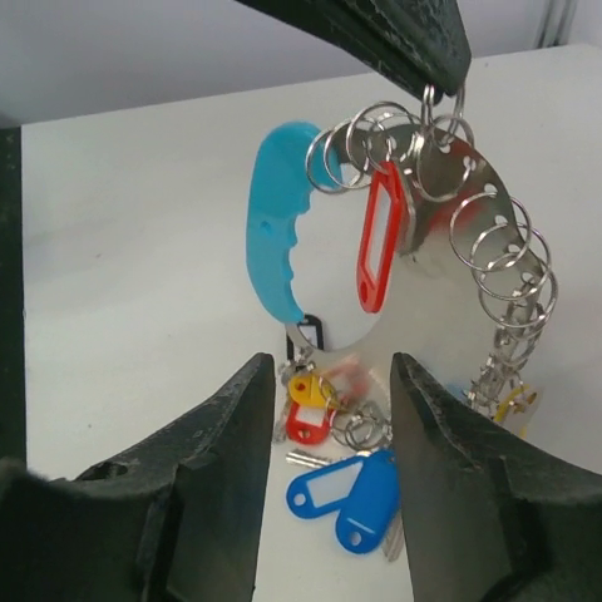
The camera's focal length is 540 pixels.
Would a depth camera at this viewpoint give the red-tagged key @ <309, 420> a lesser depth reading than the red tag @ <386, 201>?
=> no
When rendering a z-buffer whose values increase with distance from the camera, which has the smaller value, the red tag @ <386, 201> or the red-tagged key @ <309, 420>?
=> the red tag
